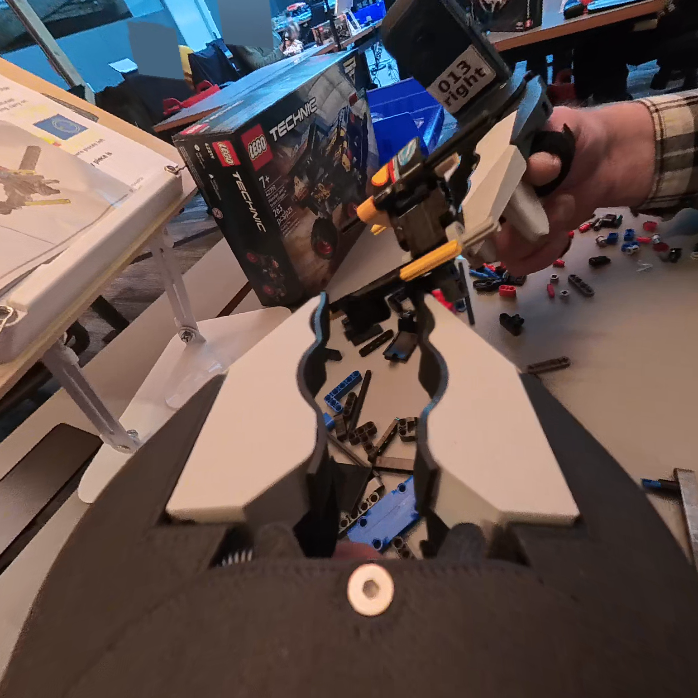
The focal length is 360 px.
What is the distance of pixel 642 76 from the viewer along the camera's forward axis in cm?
174.9

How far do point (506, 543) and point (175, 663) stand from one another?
0.050 metres

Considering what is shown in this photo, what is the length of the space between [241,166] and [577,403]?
0.323 metres

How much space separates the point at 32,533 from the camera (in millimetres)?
345

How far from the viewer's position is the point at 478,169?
0.190m

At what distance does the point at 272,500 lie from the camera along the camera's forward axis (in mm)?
67

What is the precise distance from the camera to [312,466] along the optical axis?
0.236 feet

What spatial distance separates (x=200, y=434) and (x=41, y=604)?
0.105 feet

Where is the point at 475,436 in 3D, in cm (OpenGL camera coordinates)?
(2.7, -1.8, -7.5)

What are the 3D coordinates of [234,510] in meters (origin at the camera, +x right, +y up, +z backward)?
(-0.019, -0.028, -0.065)

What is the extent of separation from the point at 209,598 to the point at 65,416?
0.496 m

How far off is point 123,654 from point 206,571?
0.012 meters

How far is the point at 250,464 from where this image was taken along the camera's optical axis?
0.073 m

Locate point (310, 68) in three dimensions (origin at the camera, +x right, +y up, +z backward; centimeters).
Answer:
(-4.1, 31.2, -39.8)

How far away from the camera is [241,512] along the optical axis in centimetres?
6.5

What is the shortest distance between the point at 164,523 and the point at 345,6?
381.4cm

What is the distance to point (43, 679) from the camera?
0.049 meters

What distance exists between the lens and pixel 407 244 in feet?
0.452
